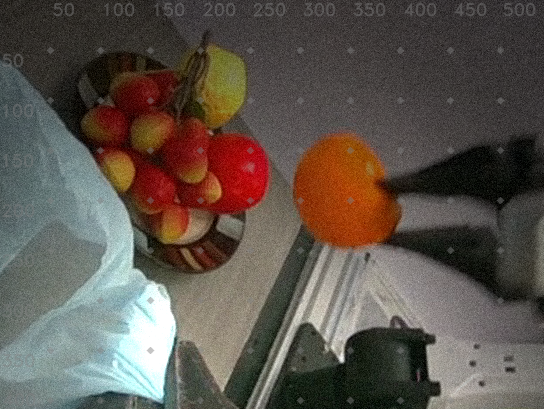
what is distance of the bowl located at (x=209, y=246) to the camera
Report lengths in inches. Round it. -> Around 26 inches.
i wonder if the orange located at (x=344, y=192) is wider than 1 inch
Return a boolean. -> True
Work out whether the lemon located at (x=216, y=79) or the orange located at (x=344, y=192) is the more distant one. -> The lemon.
